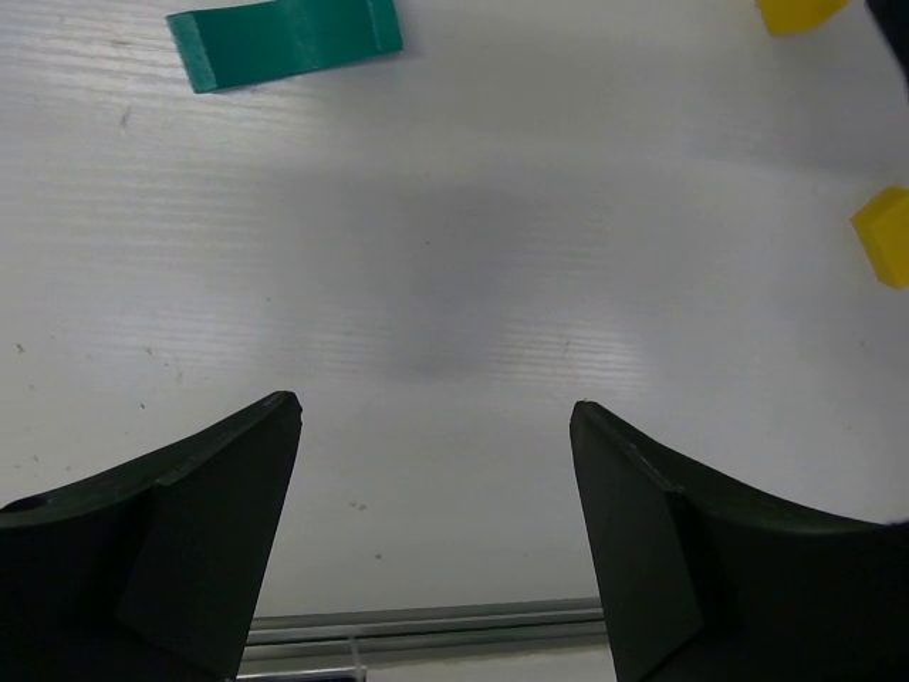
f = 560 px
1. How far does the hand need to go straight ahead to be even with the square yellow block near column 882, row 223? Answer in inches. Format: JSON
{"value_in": 5.8}
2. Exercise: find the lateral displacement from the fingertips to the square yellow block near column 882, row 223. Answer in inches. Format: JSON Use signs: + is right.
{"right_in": 8.8}
